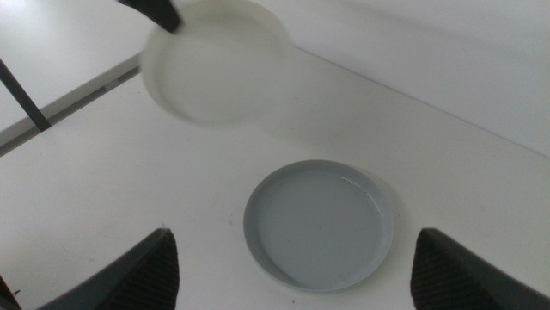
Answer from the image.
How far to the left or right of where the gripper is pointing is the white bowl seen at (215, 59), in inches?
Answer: 3.2 in left.
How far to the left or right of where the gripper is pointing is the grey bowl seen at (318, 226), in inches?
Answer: 1.9 in right.
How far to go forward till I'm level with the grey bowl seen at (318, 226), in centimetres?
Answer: 32.9 cm.
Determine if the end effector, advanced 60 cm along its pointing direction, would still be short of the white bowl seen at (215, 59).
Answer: Nope.
